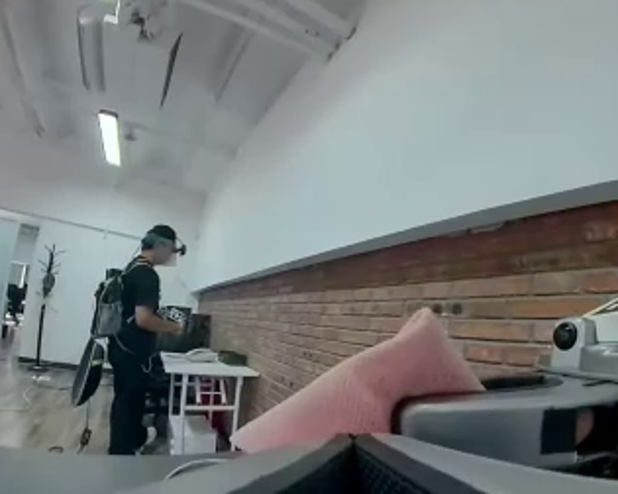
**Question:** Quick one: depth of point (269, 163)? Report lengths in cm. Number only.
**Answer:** 233.8

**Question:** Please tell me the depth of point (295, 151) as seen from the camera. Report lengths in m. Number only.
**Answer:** 1.919

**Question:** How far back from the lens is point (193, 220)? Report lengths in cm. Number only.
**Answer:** 491.6

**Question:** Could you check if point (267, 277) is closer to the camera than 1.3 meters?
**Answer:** No.

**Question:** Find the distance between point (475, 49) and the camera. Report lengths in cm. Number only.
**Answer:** 79.2

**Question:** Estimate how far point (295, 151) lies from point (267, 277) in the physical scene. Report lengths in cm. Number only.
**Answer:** 90.0

